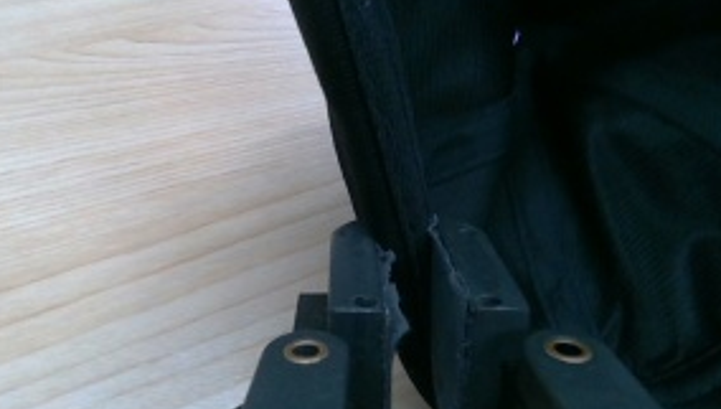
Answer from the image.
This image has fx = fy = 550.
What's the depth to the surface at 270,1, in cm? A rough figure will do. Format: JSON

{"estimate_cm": 25}

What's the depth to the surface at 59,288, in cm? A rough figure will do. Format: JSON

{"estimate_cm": 15}

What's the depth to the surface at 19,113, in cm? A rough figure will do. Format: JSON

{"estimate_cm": 19}

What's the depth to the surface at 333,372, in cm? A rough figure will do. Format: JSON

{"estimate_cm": 7}

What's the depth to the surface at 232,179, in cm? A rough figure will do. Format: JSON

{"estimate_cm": 19}

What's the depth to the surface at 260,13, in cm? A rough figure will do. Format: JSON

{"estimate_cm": 24}

